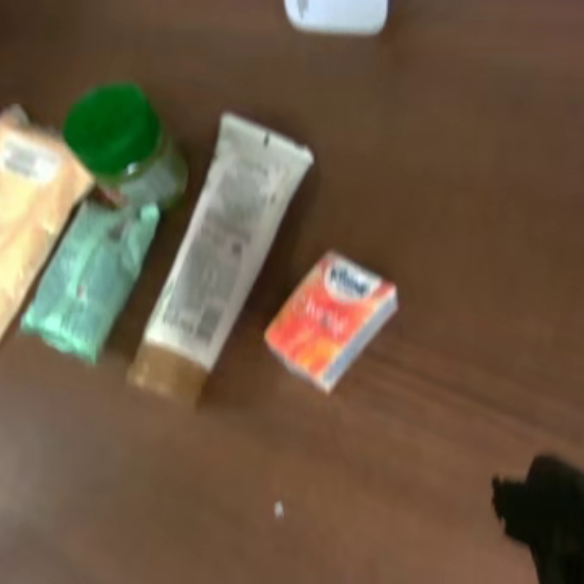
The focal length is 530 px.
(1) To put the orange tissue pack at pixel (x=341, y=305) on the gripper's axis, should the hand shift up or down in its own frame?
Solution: down
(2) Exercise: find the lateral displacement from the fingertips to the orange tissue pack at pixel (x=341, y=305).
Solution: right: 5.6cm
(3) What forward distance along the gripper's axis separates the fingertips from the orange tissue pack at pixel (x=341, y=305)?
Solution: 22.3cm
